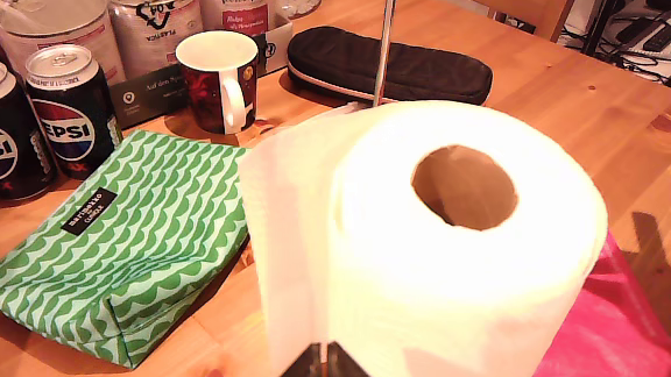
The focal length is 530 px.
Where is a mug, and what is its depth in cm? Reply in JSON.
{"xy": [217, 58], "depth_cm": 53.7}
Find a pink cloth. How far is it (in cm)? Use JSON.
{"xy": [613, 342], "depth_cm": 39.2}
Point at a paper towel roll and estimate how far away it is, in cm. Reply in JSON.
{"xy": [429, 235], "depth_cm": 16.2}
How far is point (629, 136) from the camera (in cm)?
57.3
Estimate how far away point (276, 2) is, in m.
0.622
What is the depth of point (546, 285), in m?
0.157
